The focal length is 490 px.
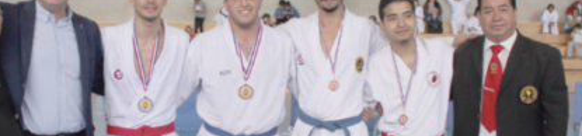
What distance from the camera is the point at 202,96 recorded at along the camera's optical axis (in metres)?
3.09

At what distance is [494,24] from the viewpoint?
119 inches

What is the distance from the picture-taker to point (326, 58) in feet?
10.6

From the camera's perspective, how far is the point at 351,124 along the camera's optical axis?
10.5ft

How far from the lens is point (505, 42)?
3.11 m

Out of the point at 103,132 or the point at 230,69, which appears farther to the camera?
the point at 103,132

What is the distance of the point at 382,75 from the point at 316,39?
479mm

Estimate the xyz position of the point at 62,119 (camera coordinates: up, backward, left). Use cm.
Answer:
(-31, -278, 136)

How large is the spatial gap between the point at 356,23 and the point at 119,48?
1.58 m

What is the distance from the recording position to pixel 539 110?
3.09m

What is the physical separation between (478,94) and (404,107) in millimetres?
437

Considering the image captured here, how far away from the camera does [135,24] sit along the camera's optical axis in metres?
3.04

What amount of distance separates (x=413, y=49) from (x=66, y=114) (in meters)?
2.19

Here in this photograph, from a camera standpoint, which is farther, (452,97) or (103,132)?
(103,132)

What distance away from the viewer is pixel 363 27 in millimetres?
3356

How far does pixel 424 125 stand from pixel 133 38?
1900mm

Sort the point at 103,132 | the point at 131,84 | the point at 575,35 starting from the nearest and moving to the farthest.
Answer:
the point at 131,84, the point at 103,132, the point at 575,35

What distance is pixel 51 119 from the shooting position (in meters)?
2.75

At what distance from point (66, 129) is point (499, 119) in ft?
8.47

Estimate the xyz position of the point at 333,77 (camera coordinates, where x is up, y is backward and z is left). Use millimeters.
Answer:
(-62, -3187, -262)

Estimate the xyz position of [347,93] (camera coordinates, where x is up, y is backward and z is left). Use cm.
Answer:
(-16, -318, -35)

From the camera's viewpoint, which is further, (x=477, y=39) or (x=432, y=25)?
(x=432, y=25)

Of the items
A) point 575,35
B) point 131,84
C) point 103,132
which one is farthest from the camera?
point 575,35
